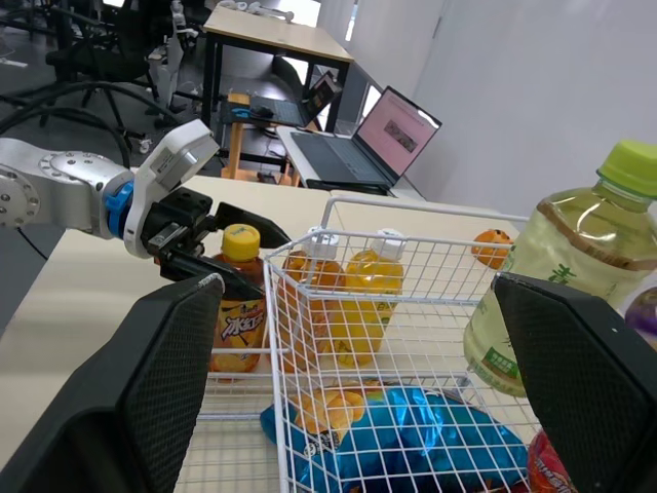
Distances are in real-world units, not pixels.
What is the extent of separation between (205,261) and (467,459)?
236 millimetres

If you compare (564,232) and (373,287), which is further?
(373,287)

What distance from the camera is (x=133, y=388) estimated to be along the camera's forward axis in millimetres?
58

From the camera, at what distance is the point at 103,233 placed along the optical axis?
34.5 centimetres

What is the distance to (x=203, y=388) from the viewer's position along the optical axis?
0.086 meters

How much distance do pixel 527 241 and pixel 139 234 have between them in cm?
28.4

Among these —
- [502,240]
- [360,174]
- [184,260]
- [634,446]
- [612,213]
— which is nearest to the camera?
[634,446]

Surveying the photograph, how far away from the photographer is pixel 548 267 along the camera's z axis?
0.227 metres

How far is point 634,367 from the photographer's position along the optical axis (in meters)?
0.061

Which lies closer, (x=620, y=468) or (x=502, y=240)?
(x=620, y=468)

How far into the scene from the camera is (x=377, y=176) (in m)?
1.149

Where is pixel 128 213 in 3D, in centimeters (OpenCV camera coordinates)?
(-16.0, -2.8, 31.7)

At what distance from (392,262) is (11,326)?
38.6 centimetres

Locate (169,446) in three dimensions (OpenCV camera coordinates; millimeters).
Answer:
(-28, 34, 69)

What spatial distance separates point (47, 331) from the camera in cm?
40.5

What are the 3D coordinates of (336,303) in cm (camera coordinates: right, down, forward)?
(0.5, 5.1, 37.5)

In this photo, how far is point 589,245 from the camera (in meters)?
0.209

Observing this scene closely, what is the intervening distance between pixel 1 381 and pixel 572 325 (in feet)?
1.482

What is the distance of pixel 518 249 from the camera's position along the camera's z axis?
0.251 metres

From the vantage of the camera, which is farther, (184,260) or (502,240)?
(502,240)

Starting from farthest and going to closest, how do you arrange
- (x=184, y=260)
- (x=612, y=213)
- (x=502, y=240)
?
(x=502, y=240)
(x=184, y=260)
(x=612, y=213)

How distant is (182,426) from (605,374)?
73 mm
